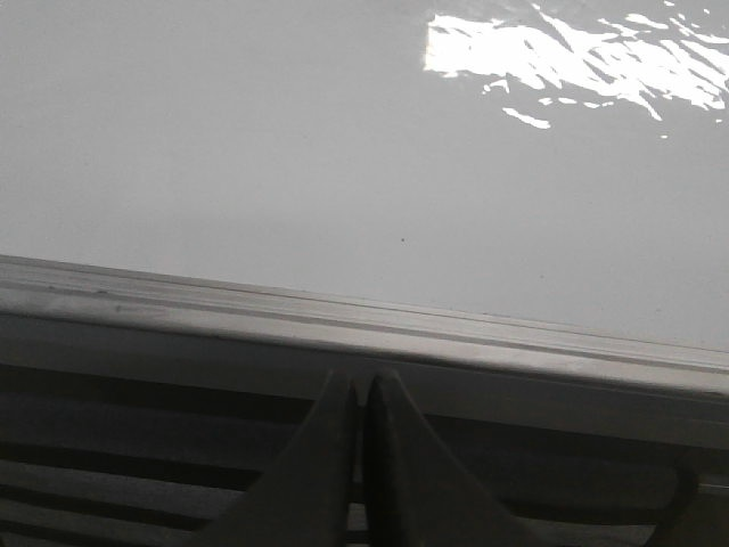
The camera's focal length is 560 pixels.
How far up or down in the gripper frame must the TCP shift to be aligned with the board at 229,137, in cm? Number only. Count up as positive.
3.8
How much left-right adjustment before the fingers are lined up with the board at 229,137, in cm? Number only. Use signs: + is right.
-4.8
What's the range from the camera to the board at 229,137, in cm? Number only.
20.9
